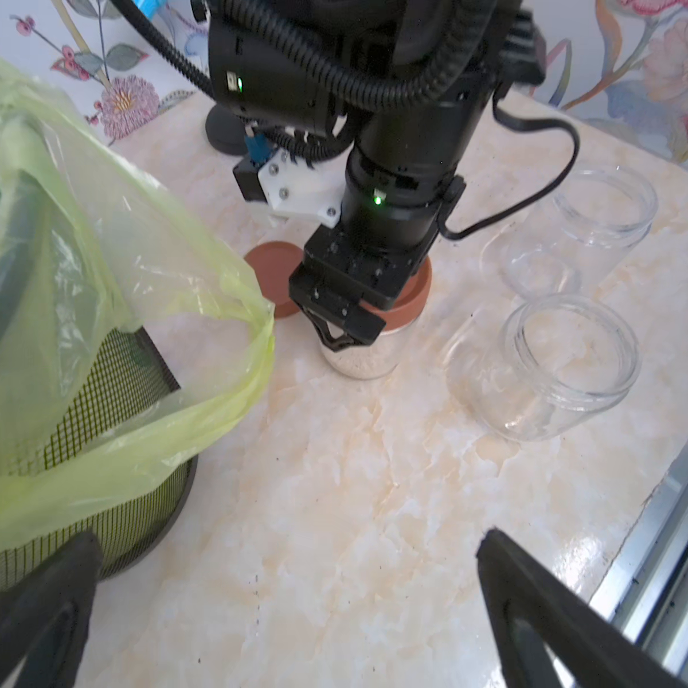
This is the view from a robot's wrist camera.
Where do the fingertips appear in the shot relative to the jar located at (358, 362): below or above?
below
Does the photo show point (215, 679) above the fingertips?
no
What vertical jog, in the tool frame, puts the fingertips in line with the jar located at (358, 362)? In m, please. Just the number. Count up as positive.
-0.088
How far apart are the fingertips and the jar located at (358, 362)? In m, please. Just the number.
0.260
